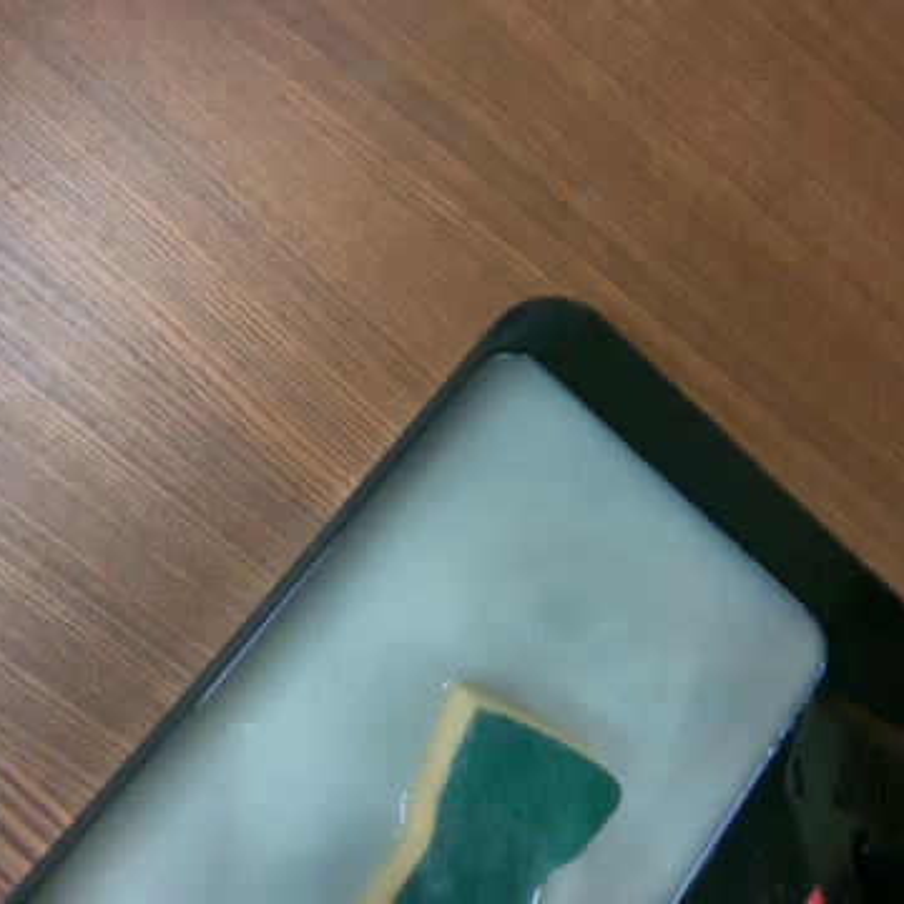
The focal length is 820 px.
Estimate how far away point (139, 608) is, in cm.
25.7
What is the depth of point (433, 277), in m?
0.293
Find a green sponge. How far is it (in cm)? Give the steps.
Pixel: (518, 799)
Edge pixels: (414, 794), (571, 861)
Size in the image = √((571 - 414)² + (861 - 794)²) = 171 px
Actual size ≈ 5.1 cm
Distance = focal length · actual size / size in the image = 820 · 5.1 / 171 = 24.5 cm
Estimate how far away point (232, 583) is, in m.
0.264
